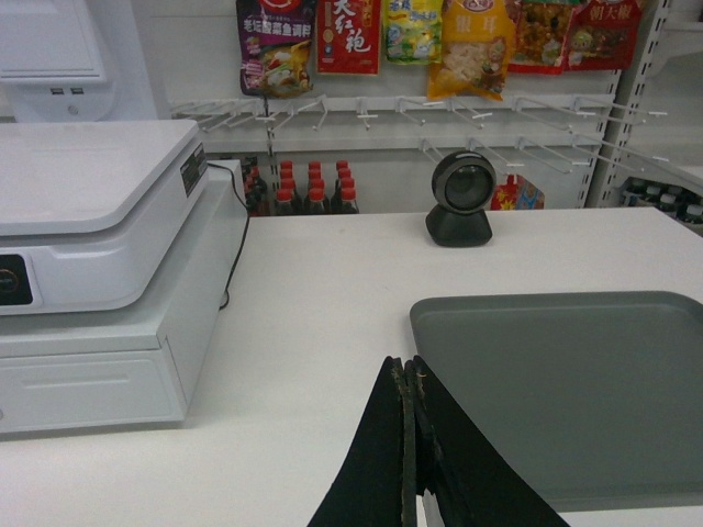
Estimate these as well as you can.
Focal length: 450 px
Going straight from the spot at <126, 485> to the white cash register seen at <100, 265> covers 17.0 centimeters.
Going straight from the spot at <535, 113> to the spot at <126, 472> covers 115.1 centimeters.
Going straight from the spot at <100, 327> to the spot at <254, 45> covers 83.8 centimeters.
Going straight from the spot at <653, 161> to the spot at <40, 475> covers 129.4 centimeters.
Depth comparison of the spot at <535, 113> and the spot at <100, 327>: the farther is the spot at <535, 113>.
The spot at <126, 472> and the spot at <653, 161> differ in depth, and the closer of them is the spot at <126, 472>.
